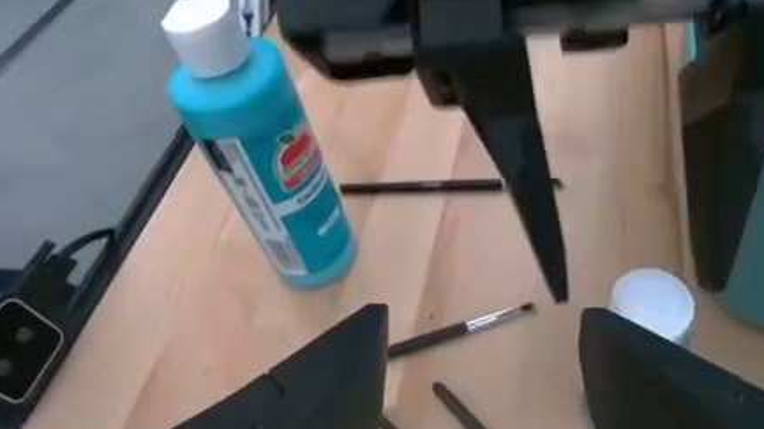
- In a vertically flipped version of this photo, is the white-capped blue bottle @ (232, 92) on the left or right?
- Left.
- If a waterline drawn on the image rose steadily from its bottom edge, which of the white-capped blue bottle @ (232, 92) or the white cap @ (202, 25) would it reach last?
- The white cap.
